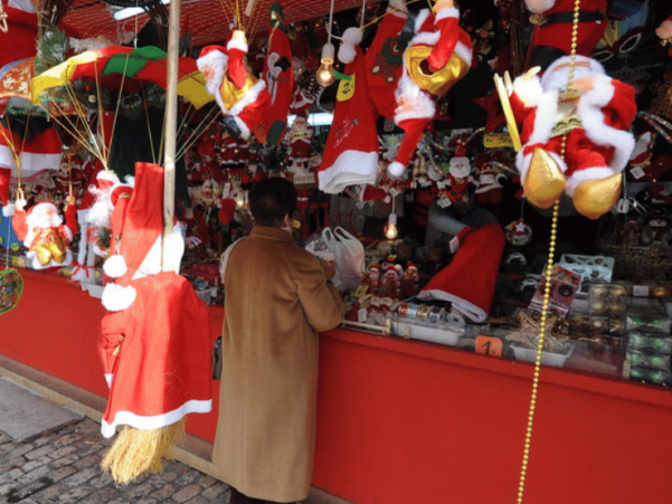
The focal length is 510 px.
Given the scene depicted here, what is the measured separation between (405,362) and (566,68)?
1.71 m

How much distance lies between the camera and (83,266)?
3.74 m

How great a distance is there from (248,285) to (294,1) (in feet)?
7.15

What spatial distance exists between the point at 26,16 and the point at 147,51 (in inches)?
50.9

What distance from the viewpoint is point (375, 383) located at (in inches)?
116

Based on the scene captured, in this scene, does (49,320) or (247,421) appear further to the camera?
(49,320)

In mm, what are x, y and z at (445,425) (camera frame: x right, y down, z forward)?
(532, 879, 2747)

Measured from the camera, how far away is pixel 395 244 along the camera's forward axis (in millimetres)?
4502

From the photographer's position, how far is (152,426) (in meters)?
2.21

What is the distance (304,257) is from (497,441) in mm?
1262

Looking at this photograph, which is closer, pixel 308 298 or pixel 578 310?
pixel 308 298

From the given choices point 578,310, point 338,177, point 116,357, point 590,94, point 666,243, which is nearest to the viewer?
point 590,94

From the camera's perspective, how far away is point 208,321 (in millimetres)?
2456

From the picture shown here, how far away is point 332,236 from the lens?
353 cm

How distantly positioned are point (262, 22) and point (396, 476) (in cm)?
332

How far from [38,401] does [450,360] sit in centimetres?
371

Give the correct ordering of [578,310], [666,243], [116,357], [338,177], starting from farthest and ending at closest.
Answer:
[666,243], [578,310], [338,177], [116,357]

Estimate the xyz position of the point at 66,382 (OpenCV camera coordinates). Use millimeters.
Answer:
(-2528, 1236, 4458)

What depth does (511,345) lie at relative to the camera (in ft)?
8.66

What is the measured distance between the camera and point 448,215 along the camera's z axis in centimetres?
474

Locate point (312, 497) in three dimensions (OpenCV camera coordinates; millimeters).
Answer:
(-158, 1478, 3116)

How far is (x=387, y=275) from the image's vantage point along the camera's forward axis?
378 centimetres
